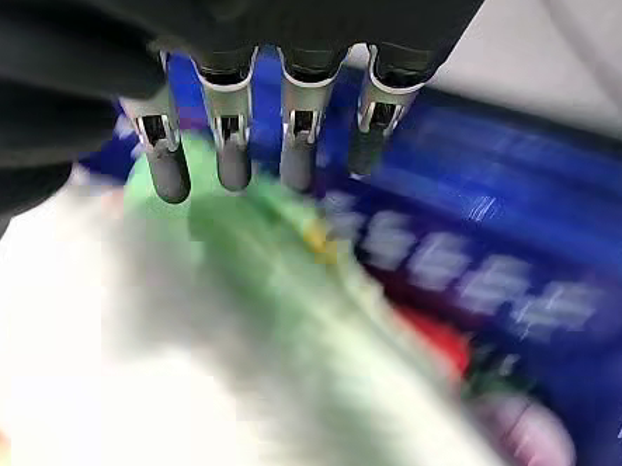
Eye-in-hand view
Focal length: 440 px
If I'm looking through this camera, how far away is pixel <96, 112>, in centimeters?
Depth: 6.2 centimeters.
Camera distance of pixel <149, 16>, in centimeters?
That's 5.7 centimeters.
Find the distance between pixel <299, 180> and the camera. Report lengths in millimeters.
The depth is 167 millimeters.
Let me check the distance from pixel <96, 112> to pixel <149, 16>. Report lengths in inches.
Approximately 0.6 inches.
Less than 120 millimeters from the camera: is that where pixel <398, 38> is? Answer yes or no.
Yes
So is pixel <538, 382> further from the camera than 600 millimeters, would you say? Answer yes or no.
No
